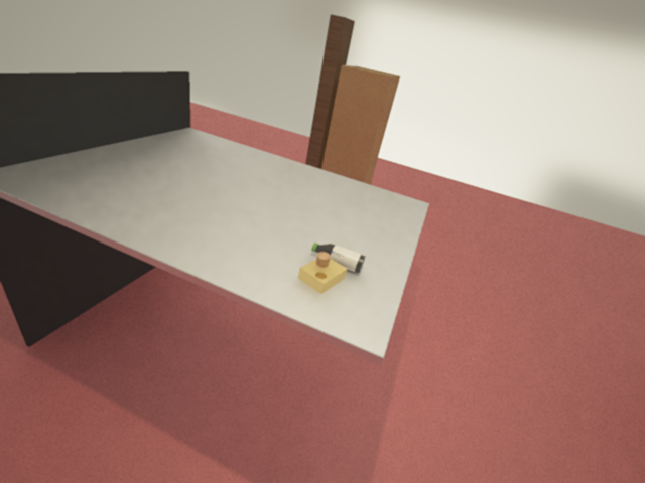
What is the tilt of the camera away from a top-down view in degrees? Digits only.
59

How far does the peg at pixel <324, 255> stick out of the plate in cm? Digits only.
2.8

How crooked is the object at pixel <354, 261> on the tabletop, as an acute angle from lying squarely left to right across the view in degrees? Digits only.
21

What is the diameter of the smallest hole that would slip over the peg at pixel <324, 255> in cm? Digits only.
3.9

